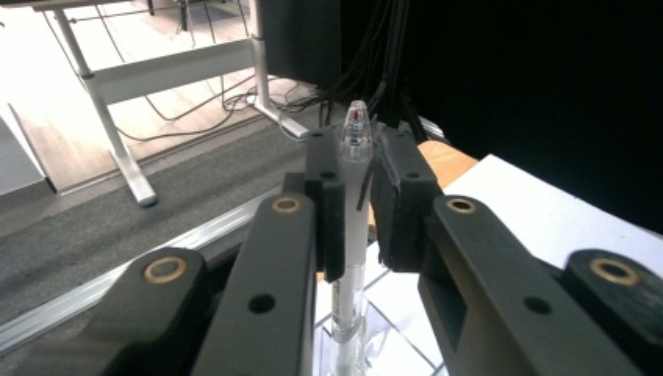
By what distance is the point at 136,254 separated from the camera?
1.12 m

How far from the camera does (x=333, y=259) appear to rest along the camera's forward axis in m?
0.09

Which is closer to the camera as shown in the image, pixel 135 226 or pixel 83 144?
pixel 135 226

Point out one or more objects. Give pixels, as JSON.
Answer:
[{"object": "pen", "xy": [354, 195]}]

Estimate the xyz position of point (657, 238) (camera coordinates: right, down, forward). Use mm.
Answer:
(390, 61, 403)

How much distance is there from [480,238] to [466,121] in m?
1.26

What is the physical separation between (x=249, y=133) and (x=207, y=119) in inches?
10.50

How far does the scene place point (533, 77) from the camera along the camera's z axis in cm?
98.7

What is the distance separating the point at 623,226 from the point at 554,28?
28.52 inches

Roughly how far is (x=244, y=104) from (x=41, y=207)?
105.3 cm

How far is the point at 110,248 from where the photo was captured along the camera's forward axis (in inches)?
44.61

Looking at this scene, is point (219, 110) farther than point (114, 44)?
No

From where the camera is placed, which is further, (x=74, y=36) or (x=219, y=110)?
(x=219, y=110)

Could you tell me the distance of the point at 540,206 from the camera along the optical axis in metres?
0.44

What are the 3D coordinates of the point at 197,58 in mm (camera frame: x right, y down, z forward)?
(-591, -573, 1497)

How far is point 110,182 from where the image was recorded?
136.9 cm

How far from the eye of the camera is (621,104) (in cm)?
84.1

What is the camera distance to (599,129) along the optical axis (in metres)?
0.90
